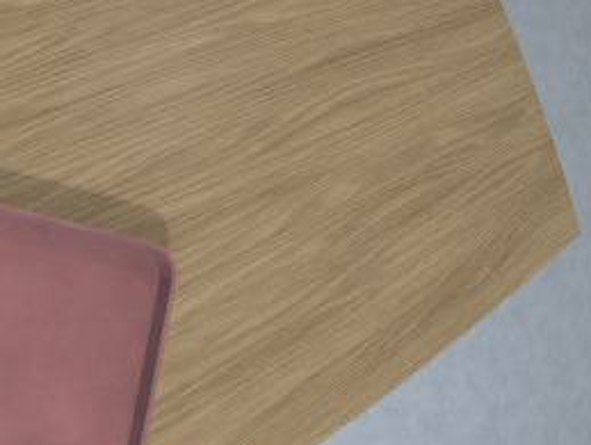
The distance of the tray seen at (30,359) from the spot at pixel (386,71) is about 0.388 m.
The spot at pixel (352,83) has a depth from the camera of 0.561 m.
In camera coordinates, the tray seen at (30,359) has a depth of 0.394 m.
